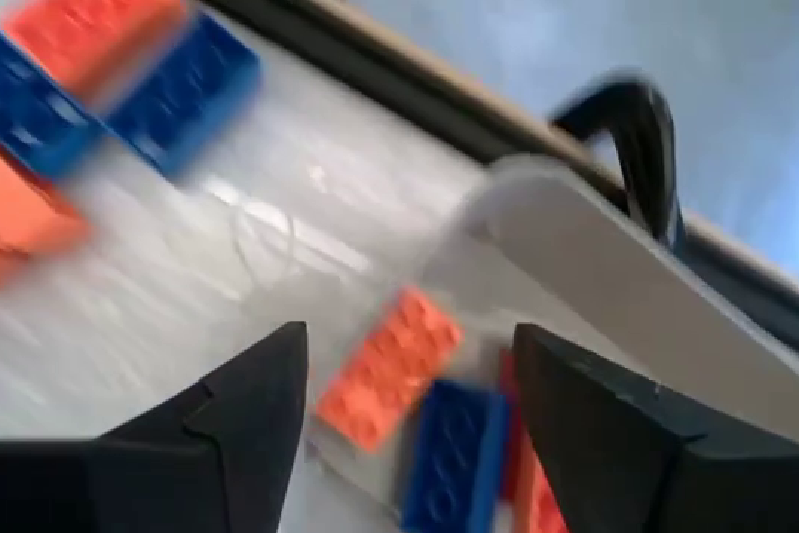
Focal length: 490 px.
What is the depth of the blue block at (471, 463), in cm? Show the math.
True span ≈ 3.7 cm
Opposite edges: (413, 453), (504, 470)
Span in pixels = √((504 - 413)² + (470 - 453)²) = 93 px
Distance = focal length × true span / span in pixels = 490 × 3.7 / 93 = 19.5 cm
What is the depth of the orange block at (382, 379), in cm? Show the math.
True span ≈ 6.2 cm
Opposite edges: (341, 433), (438, 308)
Span in pixels = √((438 - 341)² + (433 - 308)²) = 158 px
Distance = focal length × true span / span in pixels = 490 × 6.2 / 158 = 19.2 cm
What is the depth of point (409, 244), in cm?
22.8
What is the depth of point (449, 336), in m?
0.194
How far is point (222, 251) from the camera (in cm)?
21.8
